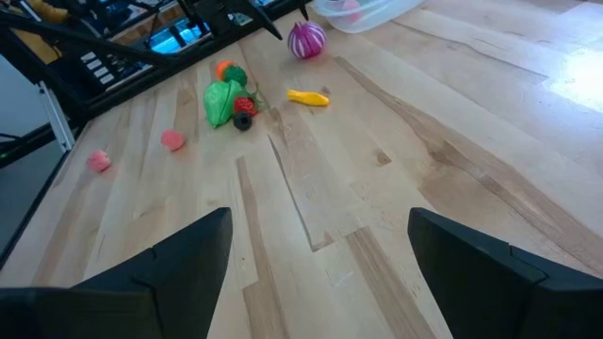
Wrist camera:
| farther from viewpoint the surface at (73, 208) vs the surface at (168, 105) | the surface at (168, 105) |
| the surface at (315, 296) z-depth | 0.199 meters |
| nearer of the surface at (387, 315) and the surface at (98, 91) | the surface at (387, 315) |
